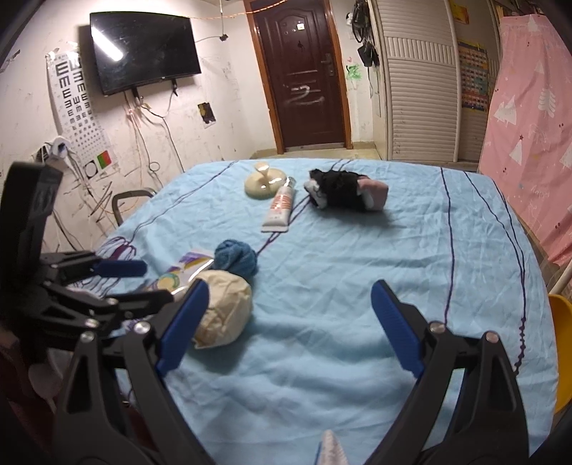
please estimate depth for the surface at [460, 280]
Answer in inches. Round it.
5 in.

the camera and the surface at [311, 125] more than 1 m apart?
Yes.

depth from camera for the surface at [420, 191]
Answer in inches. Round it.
9 in.

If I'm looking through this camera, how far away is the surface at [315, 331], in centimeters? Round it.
13 cm.

